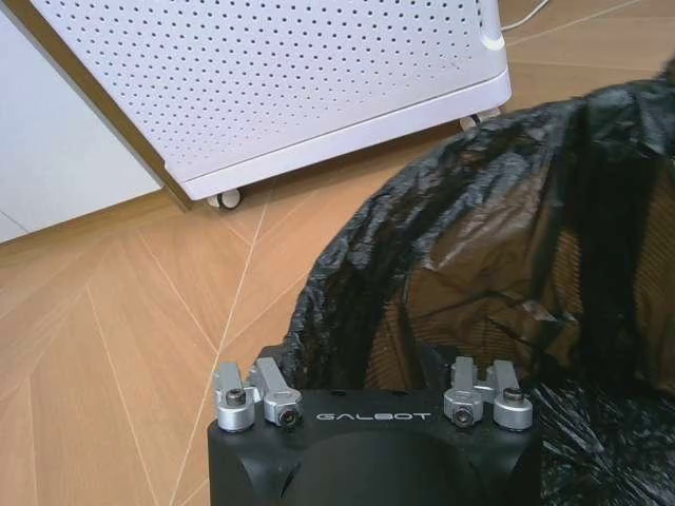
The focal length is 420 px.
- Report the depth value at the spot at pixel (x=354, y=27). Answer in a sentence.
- Looking through the camera, the spot at pixel (x=354, y=27) is about 21.0 inches away.
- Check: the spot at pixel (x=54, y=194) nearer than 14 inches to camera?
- no
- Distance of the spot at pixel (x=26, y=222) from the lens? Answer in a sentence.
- The z-distance from the camera to the spot at pixel (x=26, y=222) is 38.4 inches.
